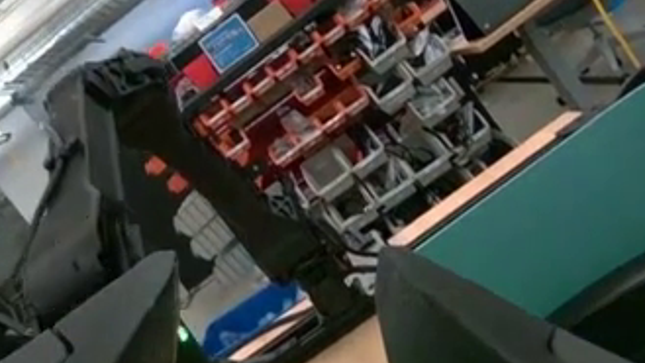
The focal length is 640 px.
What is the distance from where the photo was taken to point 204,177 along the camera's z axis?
25.25 inches

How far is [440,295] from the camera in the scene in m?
0.088

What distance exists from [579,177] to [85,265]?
0.357 meters

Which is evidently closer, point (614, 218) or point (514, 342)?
point (514, 342)

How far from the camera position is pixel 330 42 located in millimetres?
2309

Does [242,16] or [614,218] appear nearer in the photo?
[614,218]

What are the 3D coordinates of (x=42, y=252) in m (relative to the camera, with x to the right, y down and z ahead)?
(-0.179, 0.045, 0.381)

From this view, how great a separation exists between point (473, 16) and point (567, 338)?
233.0 cm

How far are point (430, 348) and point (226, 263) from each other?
9.683ft

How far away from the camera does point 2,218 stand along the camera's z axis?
4678 millimetres

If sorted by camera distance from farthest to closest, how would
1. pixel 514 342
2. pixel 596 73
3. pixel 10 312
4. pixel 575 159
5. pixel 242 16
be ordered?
pixel 596 73 > pixel 242 16 > pixel 10 312 > pixel 575 159 > pixel 514 342

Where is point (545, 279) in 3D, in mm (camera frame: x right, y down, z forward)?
(162, 72, 505)

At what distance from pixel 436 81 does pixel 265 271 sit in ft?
5.832

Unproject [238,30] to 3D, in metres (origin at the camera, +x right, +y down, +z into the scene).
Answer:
(-0.311, -0.549, 2.269)

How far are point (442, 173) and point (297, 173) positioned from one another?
52.7 centimetres

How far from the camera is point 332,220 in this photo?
238.9cm

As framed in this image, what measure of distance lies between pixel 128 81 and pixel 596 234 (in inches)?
15.51

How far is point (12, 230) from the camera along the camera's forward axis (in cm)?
468.8

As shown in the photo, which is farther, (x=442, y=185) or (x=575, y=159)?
(x=442, y=185)

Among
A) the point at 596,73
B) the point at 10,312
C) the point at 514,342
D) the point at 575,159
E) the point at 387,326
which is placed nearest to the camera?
the point at 514,342

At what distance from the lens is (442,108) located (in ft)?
7.773

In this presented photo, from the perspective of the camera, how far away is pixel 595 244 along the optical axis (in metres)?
0.506

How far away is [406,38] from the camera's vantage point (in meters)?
2.344
